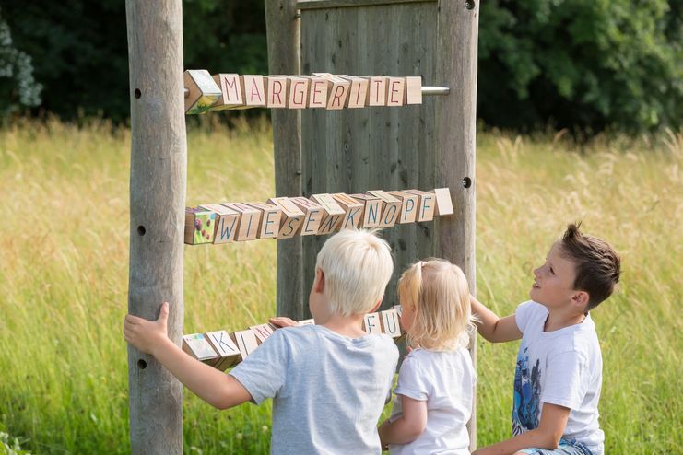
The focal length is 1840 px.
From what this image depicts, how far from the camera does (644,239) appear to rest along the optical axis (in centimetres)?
1132

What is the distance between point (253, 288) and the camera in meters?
10.3

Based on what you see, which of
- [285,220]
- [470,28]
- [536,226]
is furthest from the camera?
[536,226]

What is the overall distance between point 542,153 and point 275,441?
16.7 meters

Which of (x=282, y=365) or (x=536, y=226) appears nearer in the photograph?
(x=282, y=365)

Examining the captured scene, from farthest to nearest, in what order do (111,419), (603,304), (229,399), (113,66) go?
1. (113,66)
2. (603,304)
3. (111,419)
4. (229,399)

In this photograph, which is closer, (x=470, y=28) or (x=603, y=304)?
(x=470, y=28)

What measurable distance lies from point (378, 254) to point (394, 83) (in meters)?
1.52

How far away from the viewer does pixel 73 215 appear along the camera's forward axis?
13008 mm

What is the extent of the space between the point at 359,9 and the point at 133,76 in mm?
3819

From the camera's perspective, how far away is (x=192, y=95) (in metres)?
5.39

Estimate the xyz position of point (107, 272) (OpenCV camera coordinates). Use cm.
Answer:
(-136, 26, 1065)

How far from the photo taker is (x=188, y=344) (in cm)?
538

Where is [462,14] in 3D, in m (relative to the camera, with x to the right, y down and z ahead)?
(0.45, -0.80, 6.89)

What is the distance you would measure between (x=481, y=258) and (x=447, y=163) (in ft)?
15.2

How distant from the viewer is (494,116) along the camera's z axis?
35.4 metres

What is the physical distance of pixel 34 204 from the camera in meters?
13.6

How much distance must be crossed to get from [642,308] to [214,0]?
2019 centimetres

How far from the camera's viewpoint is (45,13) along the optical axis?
31.5m

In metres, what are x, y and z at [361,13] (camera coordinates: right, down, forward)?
(0.10, -1.05, 8.98)

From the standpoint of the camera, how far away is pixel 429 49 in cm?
851

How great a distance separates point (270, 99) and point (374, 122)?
3298 mm

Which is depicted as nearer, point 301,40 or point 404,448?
point 404,448
